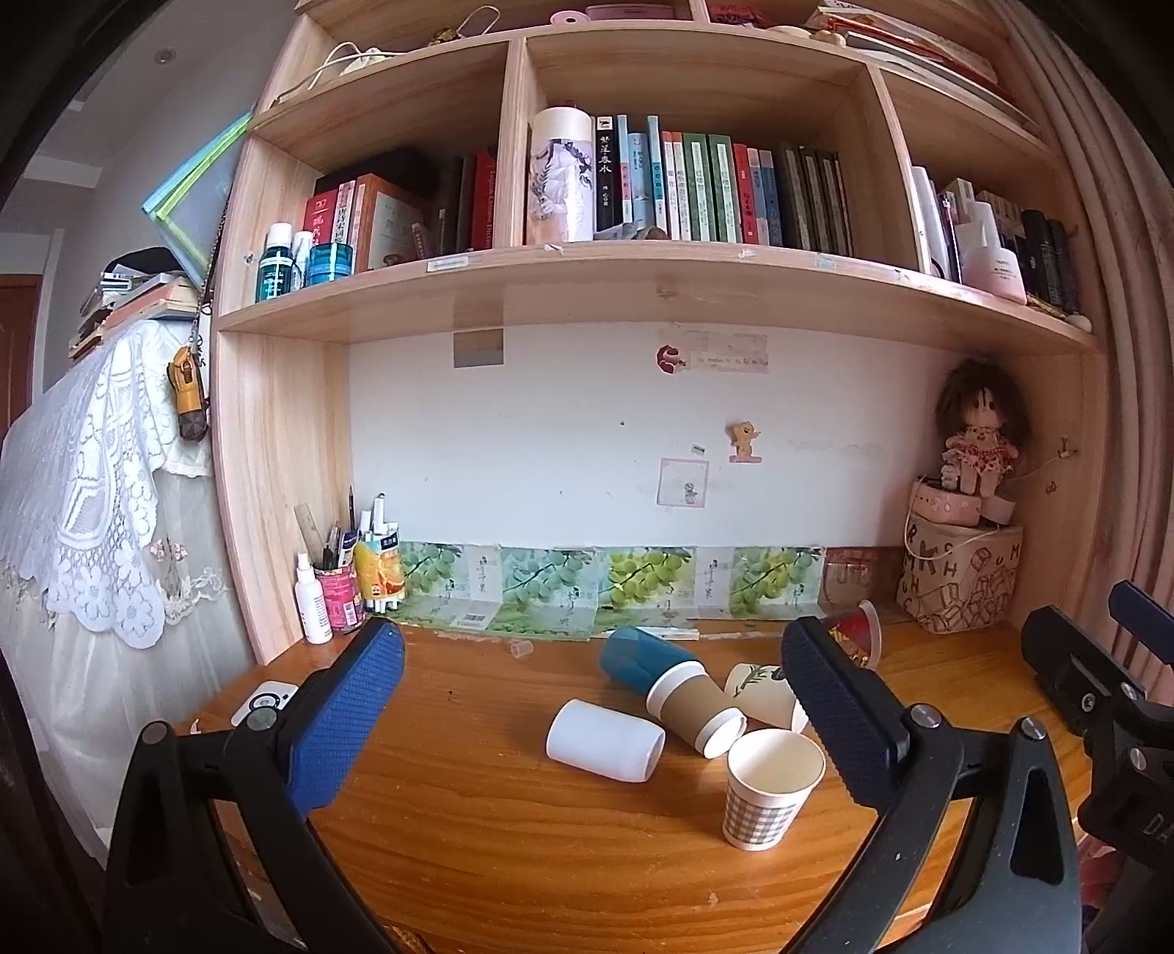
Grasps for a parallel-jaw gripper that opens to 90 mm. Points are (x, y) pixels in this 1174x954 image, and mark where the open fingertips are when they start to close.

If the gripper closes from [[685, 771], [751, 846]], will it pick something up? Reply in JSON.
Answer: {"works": false, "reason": "slips"}

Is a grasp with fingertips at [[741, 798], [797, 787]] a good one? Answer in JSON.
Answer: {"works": false, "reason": "too_narrow"}

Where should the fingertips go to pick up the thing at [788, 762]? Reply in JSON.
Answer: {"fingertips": [[710, 778], [823, 801]]}

